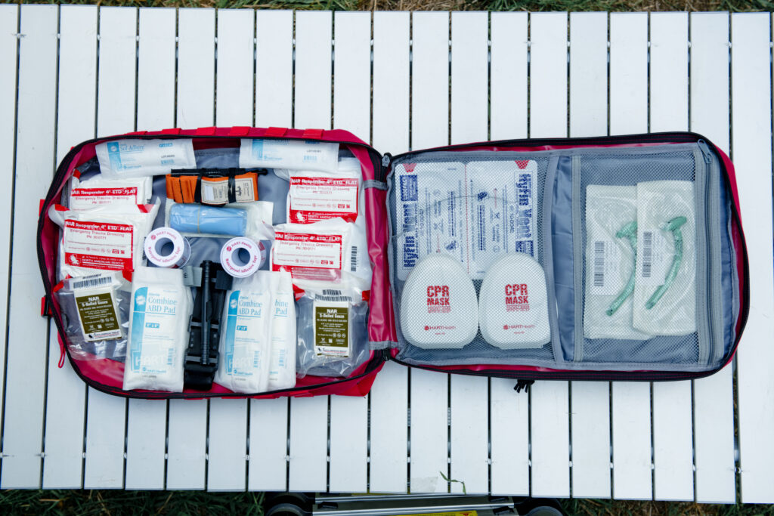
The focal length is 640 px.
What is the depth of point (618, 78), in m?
0.97
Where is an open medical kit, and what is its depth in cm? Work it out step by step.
Pixel: (390, 262)
Edge pixels: (43, 262), (742, 257)
Apparent size = sqrt((742 - 43)**2 + (262 - 257)**2) = 699 px
True size ~ 95.7 cm
Distance from the camera = focal length * true size / apparent size = 640 * 95.7 / 699 = 87.6 cm
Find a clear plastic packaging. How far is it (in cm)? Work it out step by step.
Pixel: (665, 258)
Edge pixels: (665, 334), (667, 181)
Apparent size = sqrt((667 - 665)**2 + (334 - 181)**2) = 153 px
True size ~ 20.3 cm
Distance from the camera = focal length * true size / apparent size = 640 * 20.3 / 153 = 84.9 cm
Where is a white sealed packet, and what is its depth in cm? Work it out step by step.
Pixel: (157, 330)
Edge pixels: (153, 389), (162, 268)
Apparent size = sqrt((162 - 153)**2 + (389 - 268)**2) = 121 px
True size ~ 16.4 cm
Distance from the camera = focal length * true size / apparent size = 640 * 16.4 / 121 = 86.7 cm
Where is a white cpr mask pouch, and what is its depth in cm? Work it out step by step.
Pixel: (515, 303)
Edge pixels: (512, 254), (516, 348)
Apparent size = sqrt((516 - 512)**2 + (348 - 254)**2) = 94 px
True size ~ 12.6 cm
Distance from the camera = focal length * true size / apparent size = 640 * 12.6 / 94 = 85.8 cm
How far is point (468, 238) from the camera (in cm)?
87.7
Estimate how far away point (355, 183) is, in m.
0.90
